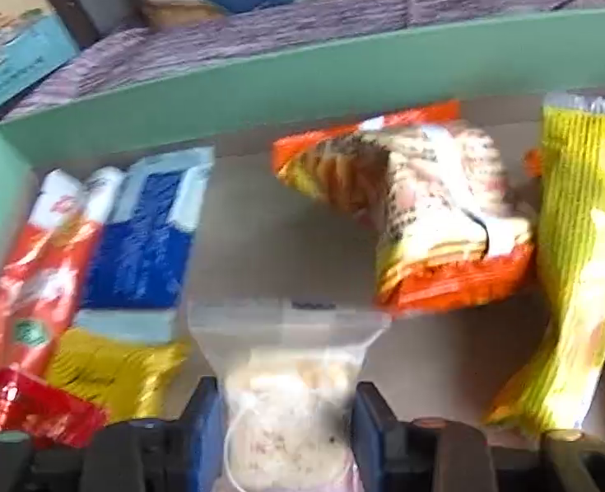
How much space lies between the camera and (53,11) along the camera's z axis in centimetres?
38.6

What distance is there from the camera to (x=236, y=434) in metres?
0.130

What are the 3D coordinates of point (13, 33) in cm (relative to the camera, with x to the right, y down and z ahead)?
(-20.5, -15.2, 38.5)

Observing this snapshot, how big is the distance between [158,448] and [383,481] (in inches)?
1.49

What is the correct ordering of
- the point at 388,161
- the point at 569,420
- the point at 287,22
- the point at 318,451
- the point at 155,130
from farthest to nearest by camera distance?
the point at 287,22, the point at 155,130, the point at 388,161, the point at 569,420, the point at 318,451

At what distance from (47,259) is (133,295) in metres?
0.065

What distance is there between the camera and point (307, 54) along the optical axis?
240mm

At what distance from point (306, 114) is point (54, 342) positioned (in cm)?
15.5

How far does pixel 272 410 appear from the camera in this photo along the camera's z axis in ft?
0.434

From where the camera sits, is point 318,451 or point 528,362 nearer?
point 318,451

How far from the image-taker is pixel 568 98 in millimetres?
204

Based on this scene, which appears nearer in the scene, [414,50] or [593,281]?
[593,281]

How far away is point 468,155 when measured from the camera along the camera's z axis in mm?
204

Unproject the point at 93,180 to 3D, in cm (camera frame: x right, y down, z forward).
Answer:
(-11.1, -3.5, 31.2)

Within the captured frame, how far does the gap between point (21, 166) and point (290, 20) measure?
18.0 centimetres

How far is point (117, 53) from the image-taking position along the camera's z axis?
0.397 metres

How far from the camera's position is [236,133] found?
0.284 meters
